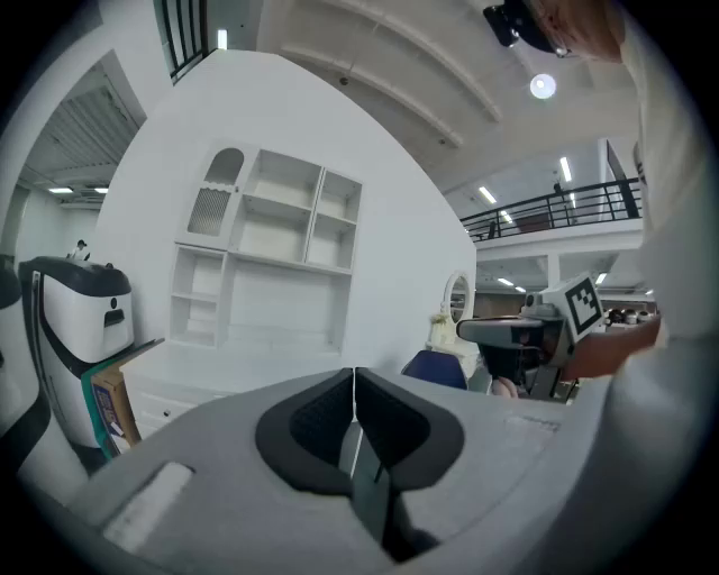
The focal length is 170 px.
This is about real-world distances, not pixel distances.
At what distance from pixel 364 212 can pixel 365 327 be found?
95.1cm

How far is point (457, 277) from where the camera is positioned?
6.348 feet

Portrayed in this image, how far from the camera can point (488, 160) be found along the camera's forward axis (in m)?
3.513

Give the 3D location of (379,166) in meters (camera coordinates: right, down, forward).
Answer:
(0.208, -1.154, 1.443)

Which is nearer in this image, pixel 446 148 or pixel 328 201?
pixel 328 201

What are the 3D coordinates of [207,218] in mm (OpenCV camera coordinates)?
(-765, -343, 664)

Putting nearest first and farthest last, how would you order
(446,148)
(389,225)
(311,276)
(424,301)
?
(311,276) < (389,225) < (424,301) < (446,148)

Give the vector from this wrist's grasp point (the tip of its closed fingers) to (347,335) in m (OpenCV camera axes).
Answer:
(-0.069, 0.253, 0.910)

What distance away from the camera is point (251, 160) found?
0.739 metres

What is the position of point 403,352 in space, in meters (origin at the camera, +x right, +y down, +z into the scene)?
(0.449, 0.648, 1.559)

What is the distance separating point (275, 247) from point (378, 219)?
871mm

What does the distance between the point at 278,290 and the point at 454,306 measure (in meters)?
2.038

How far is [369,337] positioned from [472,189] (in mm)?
5730

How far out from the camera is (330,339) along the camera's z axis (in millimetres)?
1183

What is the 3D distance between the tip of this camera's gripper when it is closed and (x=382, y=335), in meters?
1.395

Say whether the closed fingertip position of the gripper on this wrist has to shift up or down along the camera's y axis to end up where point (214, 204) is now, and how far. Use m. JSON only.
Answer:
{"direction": "up", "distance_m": 0.472}

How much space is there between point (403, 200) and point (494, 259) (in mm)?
3809

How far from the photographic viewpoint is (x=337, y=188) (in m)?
1.137

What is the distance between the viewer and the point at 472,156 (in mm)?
3801

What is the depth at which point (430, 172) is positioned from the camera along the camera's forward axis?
4953 millimetres

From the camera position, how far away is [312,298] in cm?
116.1

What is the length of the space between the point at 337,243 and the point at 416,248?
83.7 cm

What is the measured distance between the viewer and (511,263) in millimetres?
4151

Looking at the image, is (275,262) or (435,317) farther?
(435,317)

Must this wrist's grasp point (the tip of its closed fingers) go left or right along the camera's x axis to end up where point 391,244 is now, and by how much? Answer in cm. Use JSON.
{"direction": "right", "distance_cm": 29.6}

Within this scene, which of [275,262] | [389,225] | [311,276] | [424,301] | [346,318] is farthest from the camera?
[424,301]

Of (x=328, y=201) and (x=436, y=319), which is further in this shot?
(x=436, y=319)
